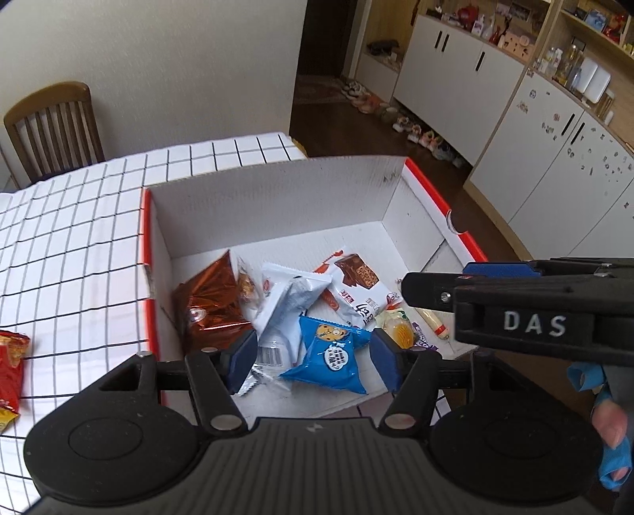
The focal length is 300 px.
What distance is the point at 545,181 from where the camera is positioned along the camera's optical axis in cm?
118.4

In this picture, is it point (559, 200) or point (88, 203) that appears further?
point (559, 200)

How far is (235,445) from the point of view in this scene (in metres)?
0.05

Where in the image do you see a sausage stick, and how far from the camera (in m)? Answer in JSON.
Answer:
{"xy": [434, 323], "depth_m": 0.300}

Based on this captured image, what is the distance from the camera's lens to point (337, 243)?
0.36 metres

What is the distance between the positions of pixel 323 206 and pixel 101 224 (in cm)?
29.5

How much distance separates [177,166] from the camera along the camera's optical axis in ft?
1.31

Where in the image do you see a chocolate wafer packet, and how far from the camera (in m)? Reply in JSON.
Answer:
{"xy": [357, 281], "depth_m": 0.293}

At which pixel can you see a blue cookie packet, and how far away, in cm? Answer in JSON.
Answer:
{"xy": [333, 357], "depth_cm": 22.0}

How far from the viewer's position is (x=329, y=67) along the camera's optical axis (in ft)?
8.07

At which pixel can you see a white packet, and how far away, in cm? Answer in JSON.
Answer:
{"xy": [289, 297], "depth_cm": 26.1}

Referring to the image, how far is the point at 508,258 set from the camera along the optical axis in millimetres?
1465

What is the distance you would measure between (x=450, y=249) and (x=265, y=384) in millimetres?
216

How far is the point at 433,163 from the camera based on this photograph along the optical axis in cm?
191.0

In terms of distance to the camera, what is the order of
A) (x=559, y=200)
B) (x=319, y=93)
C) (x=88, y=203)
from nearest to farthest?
(x=88, y=203)
(x=559, y=200)
(x=319, y=93)

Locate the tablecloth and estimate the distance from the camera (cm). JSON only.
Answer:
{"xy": [79, 238], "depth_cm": 30.2}

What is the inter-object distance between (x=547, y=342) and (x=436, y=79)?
2.19m

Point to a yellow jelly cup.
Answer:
[396, 329]

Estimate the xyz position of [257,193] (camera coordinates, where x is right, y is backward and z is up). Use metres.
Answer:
(-0.055, -0.283, 0.070)

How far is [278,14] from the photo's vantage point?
0.77 m

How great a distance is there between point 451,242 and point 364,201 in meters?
0.12

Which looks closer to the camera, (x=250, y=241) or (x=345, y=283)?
(x=345, y=283)

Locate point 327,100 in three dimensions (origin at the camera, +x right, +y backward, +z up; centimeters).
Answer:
(12.3, -225.4, 139.8)
